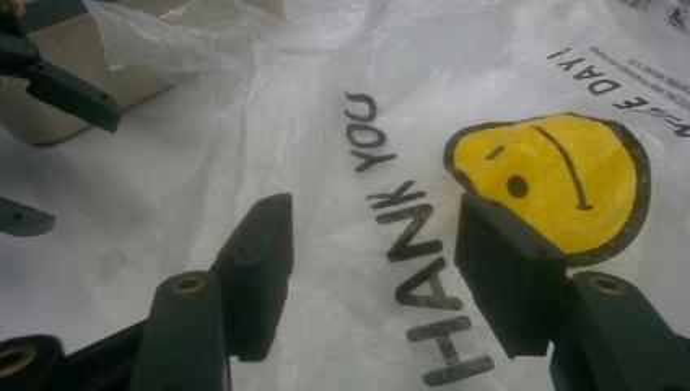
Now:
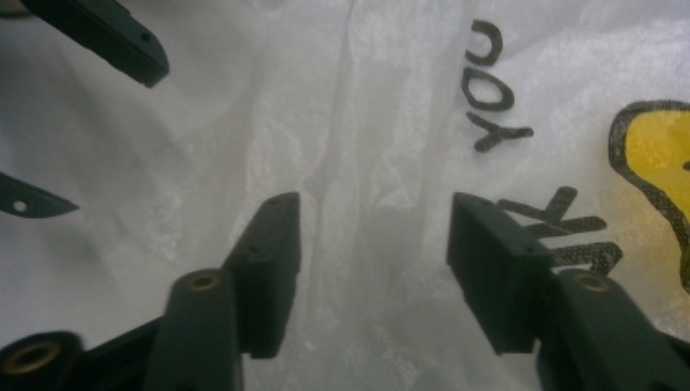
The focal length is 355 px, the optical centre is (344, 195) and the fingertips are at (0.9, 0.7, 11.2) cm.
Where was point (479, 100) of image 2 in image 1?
[360, 142]
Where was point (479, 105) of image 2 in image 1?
[360, 145]
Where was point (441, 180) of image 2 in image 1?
[332, 193]
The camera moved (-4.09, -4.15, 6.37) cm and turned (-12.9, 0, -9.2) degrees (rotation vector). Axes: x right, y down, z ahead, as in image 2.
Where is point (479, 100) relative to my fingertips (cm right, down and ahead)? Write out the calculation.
Match in image 1: (360, 142)
Lens distortion: small
Without the rotation = (360, 142) rotated by (12.9, 0, 9.2) degrees = (376, 60)
Shift in x = 376 - 479 = -103 px
Pixels from centre = 376 - 344 = 32 px
Depth = (focal length * move right - pixels from centre * move ahead) / shift = (355 * (-4.09) - 32 * 6.37) / (-103) = (-1451.95 - 203.84) / (-103) = -1655.79 / (-103) = 16.1 cm
Right of the camera = (x - centre x) * depth / focal length = (479 - 344) * 16.1 / 355 = 6.1 cm
Down from the camera = (y - centre y) * depth / focal length = (100 - 195) * 16.1 / 355 = -4.3 cm
Offset = (right, down, depth) - fingertips = (6.1, -4.3, 16.1) - (0.9, 0.7, 11.2) = (5.2, -5.0, 4.9) cm
Between the fingers? no
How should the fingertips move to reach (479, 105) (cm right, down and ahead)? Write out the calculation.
Match in image 1: (360, 145)
Lens distortion: small
Without the rotation = (360, 145) rotated by (12.9, 0, 9.2) degrees = (376, 63)
Shift in x = 376 - 479 = -103 px
Pixels from centre = 376 - 344 = 32 px
Depth = (focal length * move right - pixels from centre * move ahead) / shift = (355 * (-4.09) - 32 * 6.37) / (-103) = (-1451.95 - 203.84) / (-103) = -1655.79 / (-103) = 16.1 cm
Right of the camera = (x - centre x) * depth / focal length = (479 - 344) * 16.1 / 355 = 6.1 cm
Down from the camera = (y - centre y) * depth / focal length = (105 - 195) * 16.1 / 355 = -4.1 cm
Offset = (right, down, depth) - fingertips = (6.1, -4.1, 16.1) - (0.9, 0.7, 11.2) = (5.2, -4.8, 4.9) cm
Between the fingers? no
